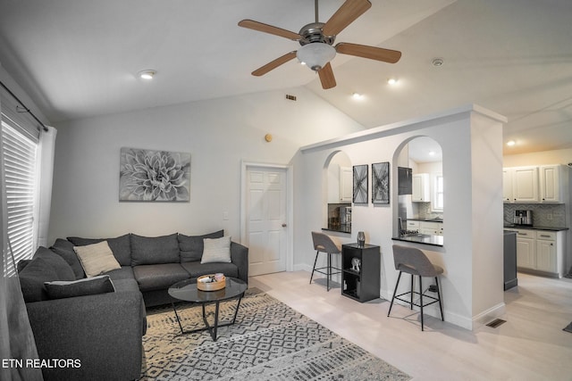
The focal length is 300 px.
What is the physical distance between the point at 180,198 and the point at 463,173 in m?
3.72

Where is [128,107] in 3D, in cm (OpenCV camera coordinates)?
(-209, -110, 398)

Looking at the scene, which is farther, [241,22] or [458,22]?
[458,22]

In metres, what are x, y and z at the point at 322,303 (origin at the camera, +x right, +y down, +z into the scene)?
(0.46, 1.45, 3.84)

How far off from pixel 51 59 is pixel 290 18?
74.6 inches

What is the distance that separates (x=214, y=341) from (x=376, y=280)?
7.50 ft

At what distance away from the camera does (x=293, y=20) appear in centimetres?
271

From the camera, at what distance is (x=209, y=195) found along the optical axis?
4773 mm

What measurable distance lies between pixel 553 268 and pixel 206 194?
5.88 metres

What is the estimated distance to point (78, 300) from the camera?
79.8 inches

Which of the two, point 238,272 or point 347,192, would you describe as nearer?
point 238,272

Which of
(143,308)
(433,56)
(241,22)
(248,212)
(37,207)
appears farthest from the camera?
(248,212)

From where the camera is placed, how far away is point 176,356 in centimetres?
255

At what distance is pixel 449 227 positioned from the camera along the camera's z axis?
332 cm

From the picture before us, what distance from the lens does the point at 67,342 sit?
6.34 feet

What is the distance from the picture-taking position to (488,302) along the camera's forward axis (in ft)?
10.9

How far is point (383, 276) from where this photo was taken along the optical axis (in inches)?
160

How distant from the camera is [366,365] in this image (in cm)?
242

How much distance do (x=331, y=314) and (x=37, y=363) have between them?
8.79 feet

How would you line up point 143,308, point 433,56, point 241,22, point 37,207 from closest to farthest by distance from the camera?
point 241,22
point 143,308
point 37,207
point 433,56

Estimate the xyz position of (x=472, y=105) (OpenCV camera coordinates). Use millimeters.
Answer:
(1908, -869, 3070)

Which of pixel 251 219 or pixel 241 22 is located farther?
pixel 251 219

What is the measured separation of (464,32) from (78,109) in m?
4.55
